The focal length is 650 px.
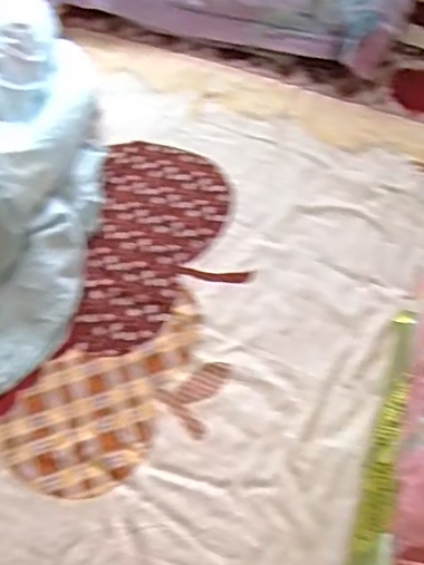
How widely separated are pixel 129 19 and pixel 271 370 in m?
0.80

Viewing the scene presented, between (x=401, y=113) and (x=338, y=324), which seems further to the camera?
(x=401, y=113)

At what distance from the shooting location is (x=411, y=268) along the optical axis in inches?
39.48

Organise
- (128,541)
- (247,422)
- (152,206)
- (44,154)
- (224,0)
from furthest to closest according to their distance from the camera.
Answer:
(224,0), (152,206), (44,154), (247,422), (128,541)

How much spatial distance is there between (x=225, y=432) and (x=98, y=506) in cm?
19.4

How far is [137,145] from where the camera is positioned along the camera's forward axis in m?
1.15

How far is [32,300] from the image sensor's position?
918 millimetres

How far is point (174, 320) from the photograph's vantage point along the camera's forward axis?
96.6cm

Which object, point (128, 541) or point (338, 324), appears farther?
point (338, 324)

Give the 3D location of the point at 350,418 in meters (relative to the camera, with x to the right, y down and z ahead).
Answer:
(0.187, 0.185, 0.884)

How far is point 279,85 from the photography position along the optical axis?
1237 mm

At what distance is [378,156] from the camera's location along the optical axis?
111.8 cm

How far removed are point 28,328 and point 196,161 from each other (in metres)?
0.43

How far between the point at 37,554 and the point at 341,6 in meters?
1.01

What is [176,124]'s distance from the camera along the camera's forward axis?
3.885ft

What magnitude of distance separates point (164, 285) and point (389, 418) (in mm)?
392

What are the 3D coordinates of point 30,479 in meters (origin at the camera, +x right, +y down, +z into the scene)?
(-0.240, 0.262, 0.832)

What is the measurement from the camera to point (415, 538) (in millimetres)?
587

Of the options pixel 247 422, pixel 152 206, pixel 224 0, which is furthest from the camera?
pixel 224 0

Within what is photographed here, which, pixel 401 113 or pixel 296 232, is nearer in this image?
pixel 296 232

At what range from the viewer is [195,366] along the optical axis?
0.93m

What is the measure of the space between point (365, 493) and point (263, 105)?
2.372 feet

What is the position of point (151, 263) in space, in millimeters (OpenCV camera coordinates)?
(-96, -30, 1019)
